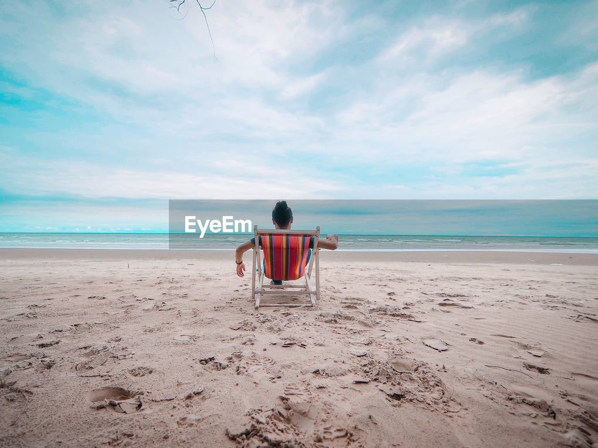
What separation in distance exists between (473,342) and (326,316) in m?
1.43

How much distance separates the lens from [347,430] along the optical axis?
146 cm

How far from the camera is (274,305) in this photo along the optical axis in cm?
376

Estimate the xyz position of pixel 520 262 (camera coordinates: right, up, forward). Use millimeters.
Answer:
(7719, -1374, 10422)

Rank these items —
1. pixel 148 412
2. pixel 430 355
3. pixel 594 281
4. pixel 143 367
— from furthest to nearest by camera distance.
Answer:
pixel 594 281
pixel 430 355
pixel 143 367
pixel 148 412

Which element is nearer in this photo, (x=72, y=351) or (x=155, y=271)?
(x=72, y=351)

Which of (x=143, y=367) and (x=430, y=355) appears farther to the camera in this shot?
(x=430, y=355)

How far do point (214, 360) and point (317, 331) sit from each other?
1.07m

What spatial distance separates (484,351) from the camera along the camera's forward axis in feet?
8.21

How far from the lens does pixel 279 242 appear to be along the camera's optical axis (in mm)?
3787

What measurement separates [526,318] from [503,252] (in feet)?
44.4

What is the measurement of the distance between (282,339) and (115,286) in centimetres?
368

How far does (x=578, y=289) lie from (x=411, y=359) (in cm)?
492

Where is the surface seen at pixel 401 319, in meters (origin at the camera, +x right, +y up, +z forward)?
(1.16, -1.10, 3.29)

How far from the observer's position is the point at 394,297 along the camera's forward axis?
4382 mm

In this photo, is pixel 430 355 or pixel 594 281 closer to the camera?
pixel 430 355

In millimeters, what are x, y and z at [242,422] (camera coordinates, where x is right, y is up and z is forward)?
(-307, -1056, 1463)

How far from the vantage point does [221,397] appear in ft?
5.47

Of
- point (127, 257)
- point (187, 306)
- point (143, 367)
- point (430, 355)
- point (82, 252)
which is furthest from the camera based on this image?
point (82, 252)

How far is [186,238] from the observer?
3133 centimetres

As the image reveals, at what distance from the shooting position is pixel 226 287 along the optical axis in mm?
4887

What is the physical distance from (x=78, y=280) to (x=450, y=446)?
238 inches

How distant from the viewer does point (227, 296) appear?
4.27m
